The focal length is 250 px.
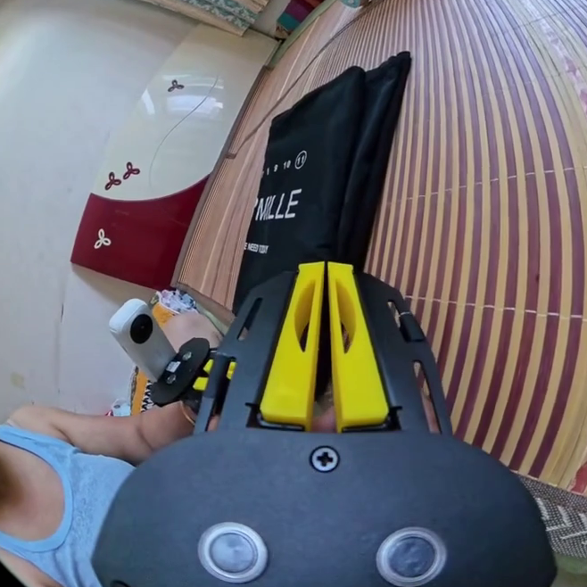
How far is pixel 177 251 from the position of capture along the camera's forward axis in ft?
4.250

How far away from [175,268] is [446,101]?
1.393 metres

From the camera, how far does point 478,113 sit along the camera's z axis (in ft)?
0.412

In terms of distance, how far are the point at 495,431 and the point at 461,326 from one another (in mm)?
66

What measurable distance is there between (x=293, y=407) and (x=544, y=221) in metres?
0.154

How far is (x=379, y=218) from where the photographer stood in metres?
0.216

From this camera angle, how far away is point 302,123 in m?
0.371

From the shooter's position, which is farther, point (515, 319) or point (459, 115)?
point (459, 115)

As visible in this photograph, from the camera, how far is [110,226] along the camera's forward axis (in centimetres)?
112.7

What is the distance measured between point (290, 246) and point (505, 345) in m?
0.277

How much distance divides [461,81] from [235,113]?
1.605 m

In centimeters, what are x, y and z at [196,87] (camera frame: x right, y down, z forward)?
(-67.5, -128.4, 120.3)

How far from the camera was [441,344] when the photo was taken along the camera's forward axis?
14.0 centimetres

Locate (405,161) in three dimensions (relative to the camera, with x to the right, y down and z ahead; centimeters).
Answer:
(10.3, -12.2, 19.5)

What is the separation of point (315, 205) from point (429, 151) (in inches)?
5.98

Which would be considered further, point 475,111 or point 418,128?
point 418,128

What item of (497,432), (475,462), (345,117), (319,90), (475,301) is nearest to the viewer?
(475,462)

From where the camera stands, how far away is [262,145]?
72.0cm

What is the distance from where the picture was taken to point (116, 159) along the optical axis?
3.600 ft

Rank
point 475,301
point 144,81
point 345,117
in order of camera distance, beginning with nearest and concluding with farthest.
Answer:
point 475,301
point 345,117
point 144,81

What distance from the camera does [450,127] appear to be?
15.0 centimetres

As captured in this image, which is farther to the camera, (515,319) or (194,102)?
(194,102)

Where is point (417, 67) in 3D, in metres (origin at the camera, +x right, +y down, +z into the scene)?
(0.138, -0.261, 0.188)
